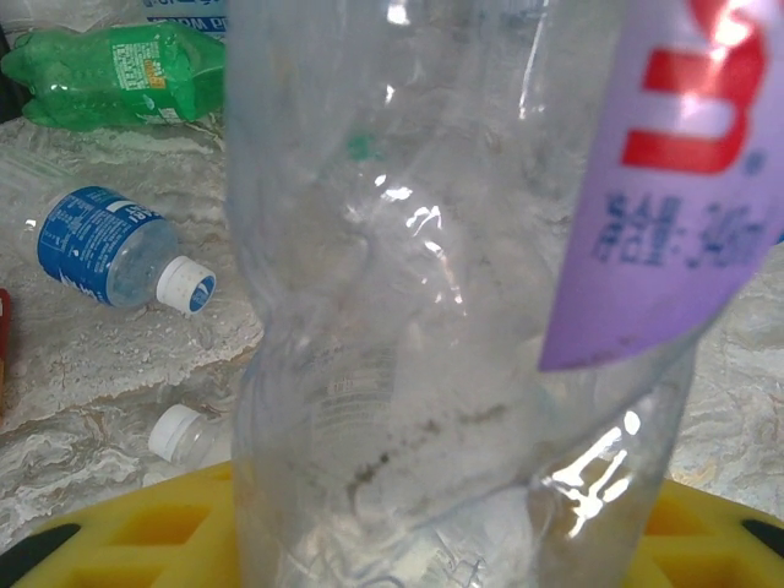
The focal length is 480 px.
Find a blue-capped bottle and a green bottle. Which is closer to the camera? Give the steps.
Blue-capped bottle: at (102, 244), depth ≈ 26.6 cm
Green bottle: at (148, 74), depth ≈ 29.4 cm
Depths: 26.6 < 29.4
Answer: blue-capped bottle
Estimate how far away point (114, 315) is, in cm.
32.1
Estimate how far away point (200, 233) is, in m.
0.33
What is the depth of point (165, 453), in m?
0.27
